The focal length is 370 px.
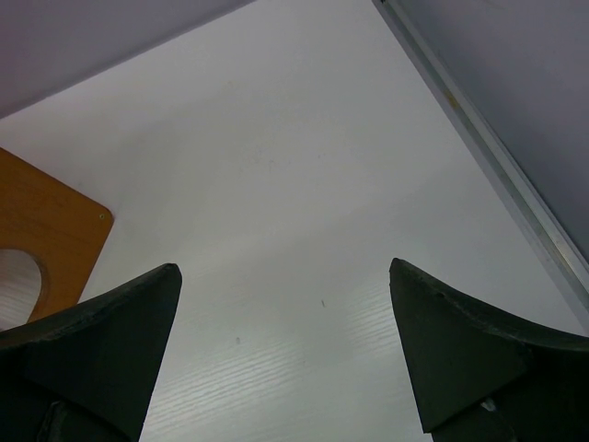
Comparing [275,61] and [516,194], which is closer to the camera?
[516,194]

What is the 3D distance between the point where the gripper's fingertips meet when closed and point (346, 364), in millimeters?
210

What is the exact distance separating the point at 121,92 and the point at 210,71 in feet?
0.455

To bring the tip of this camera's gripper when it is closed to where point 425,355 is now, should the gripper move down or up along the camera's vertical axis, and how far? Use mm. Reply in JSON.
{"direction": "down", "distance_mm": 20}

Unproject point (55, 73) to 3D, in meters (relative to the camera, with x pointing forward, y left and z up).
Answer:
(0.535, 0.358, 0.224)

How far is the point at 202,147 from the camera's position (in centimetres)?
45.1

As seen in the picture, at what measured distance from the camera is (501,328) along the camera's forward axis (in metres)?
0.078

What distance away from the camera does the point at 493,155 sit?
374 millimetres

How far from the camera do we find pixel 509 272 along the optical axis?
1.060ft

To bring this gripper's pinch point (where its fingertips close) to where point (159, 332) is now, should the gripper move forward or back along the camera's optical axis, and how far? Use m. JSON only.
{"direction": "back", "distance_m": 0.023}

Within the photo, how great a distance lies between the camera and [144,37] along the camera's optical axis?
20.94 inches

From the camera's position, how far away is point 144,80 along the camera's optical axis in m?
0.521

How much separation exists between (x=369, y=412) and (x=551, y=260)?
0.691 feet

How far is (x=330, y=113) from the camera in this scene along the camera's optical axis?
1.406ft

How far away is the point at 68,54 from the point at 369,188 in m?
0.476

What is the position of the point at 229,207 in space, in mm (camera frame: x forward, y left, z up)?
(409, 75, 18)

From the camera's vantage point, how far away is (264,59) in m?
0.486

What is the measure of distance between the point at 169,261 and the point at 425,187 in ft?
0.931

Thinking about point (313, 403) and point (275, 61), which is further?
point (275, 61)

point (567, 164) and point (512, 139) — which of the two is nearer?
point (567, 164)

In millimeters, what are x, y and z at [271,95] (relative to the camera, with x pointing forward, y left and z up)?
(459, 31, 162)

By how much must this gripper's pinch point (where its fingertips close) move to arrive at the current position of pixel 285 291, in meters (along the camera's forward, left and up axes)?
(0.210, 0.005, -0.047)

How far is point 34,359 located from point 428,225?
13.32 inches

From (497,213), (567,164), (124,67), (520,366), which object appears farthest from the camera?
(124,67)

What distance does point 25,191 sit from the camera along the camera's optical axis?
34.0 centimetres

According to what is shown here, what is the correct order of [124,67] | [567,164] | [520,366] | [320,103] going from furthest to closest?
[124,67] → [320,103] → [567,164] → [520,366]

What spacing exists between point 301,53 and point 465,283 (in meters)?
0.346
